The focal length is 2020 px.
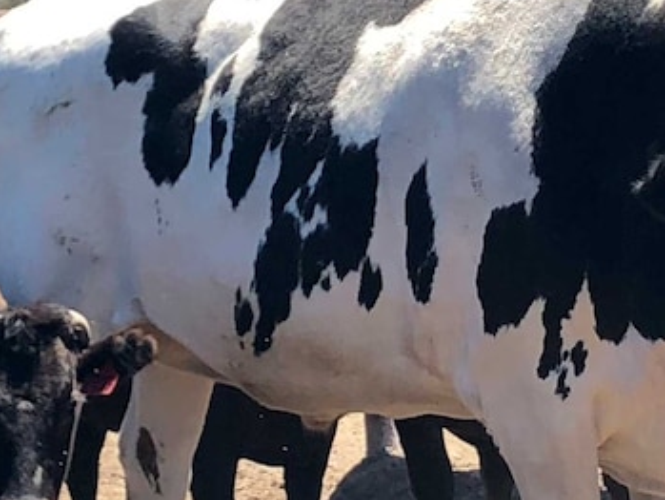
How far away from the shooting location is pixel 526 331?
5.98 meters

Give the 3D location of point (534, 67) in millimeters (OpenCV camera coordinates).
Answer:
(600, -541, 6090)

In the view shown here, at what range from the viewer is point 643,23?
6008 mm

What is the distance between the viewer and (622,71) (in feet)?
19.7

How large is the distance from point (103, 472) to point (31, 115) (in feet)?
12.1

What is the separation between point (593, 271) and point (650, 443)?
1.88 ft

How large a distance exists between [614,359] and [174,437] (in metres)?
2.23

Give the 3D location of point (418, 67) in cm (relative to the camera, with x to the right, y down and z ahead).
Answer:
(27, -57, 634)

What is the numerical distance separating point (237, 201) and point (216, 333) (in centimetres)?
49

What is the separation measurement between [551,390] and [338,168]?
1.02 meters

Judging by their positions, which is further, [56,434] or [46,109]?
[46,109]

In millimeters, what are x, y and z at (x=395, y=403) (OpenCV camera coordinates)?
(207, 506, 6672)

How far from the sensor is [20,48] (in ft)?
24.9

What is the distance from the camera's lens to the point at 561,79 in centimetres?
604

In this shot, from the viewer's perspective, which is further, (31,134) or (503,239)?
(31,134)

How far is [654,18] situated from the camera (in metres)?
6.01

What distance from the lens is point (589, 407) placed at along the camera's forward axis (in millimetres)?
5967

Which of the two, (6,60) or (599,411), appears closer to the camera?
(599,411)

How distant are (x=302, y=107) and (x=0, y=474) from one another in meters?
1.63

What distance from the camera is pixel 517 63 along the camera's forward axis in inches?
241

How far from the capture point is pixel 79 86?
23.9ft
